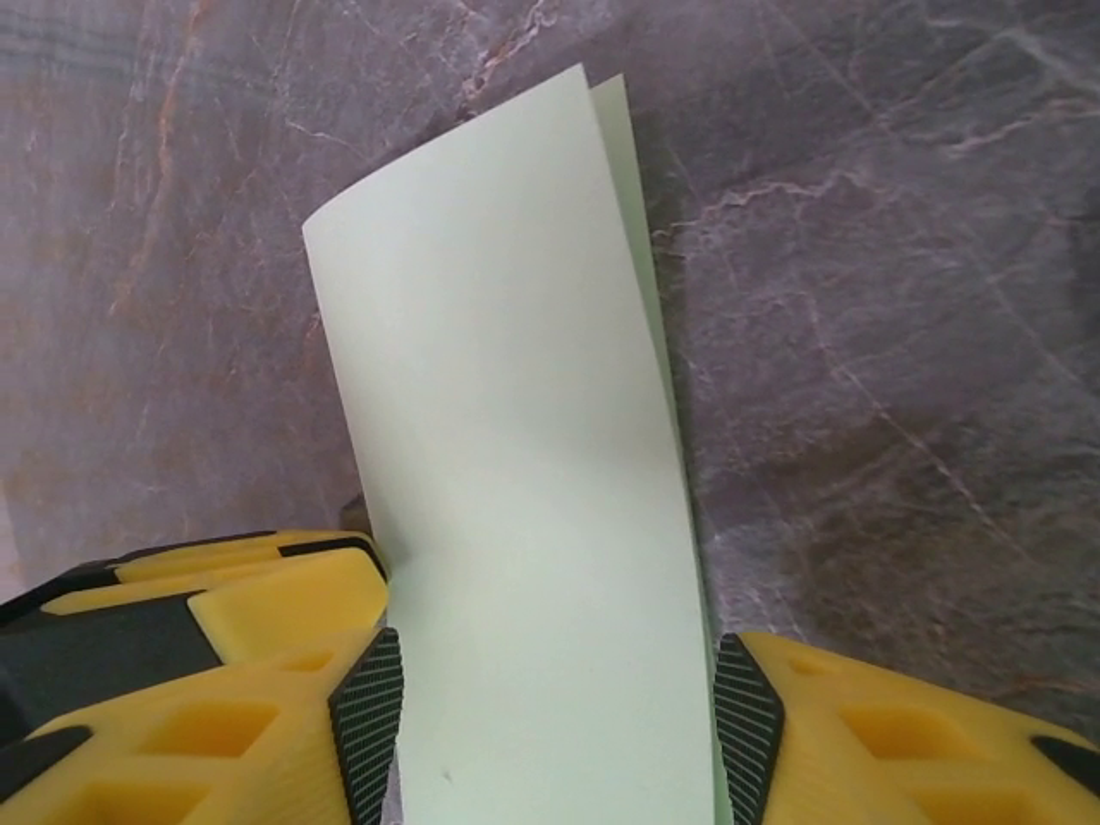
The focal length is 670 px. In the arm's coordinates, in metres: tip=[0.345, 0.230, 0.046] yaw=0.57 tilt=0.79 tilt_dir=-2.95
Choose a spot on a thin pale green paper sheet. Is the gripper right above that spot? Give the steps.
Thin pale green paper sheet: at (502, 377)
Going straight down, the gripper lands at: (672, 592)
Offset right in the image ≈ -0.039 m
Offset up in the image ≈ 0.034 m
Image right, in the arm's axes = (cos(yaw), sin(yaw)) = (cos(0.57), sin(0.57)) = (0.842, 0.540)
Image up, in the arm's axes = (-sin(yaw), cos(yaw)) = (-0.540, 0.842)
Move = offset right * image right + offset up * image up = -0.039 * (0.842, 0.540) + 0.034 * (-0.540, 0.842) = (-0.051, 0.008) m
Target = tip + move = (0.345, 0.230) + (-0.051, 0.008) = (0.294, 0.238) m
Length of the move = sqrt((-0.051)^2 + 0.008^2) = 0.052 m
Lined up (within 0.02 m)? 0.052 >= 0.02, so no
